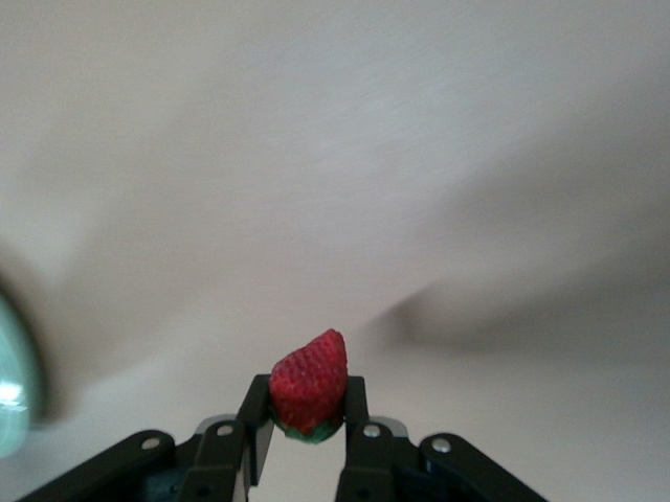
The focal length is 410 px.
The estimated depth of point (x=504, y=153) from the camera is 0.18 meters.
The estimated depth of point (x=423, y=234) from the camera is 0.20 meters.
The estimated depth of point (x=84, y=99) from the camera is 0.26 meters.
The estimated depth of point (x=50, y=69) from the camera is 0.26 meters.
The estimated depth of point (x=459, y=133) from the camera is 0.18 meters.
